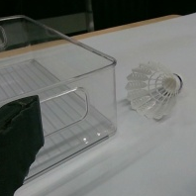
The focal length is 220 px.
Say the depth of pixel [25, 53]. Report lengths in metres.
0.402 metres
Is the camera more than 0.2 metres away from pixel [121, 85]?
yes
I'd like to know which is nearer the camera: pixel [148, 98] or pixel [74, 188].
pixel [74, 188]
